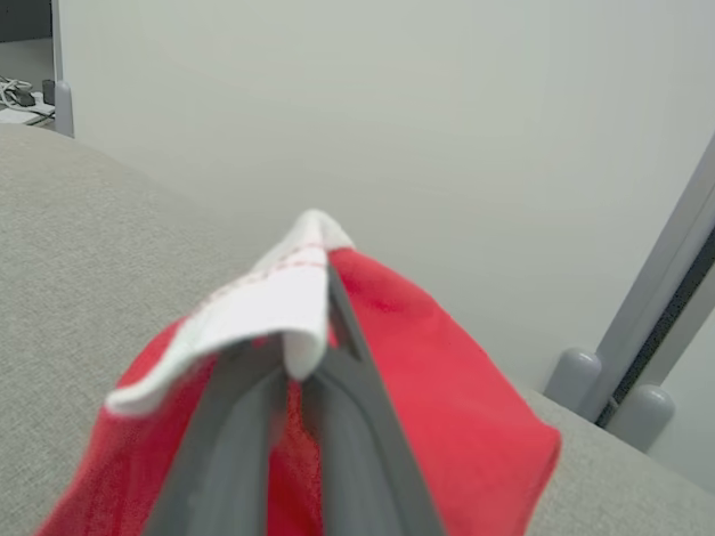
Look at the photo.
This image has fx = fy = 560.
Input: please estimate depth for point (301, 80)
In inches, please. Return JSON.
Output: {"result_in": 26.9}
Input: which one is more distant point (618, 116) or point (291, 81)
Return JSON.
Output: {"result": "point (291, 81)"}
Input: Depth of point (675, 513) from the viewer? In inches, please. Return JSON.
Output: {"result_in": 11.6}
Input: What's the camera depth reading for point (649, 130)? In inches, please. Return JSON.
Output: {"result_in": 19.6}
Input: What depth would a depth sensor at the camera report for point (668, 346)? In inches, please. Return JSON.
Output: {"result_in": 21.9}
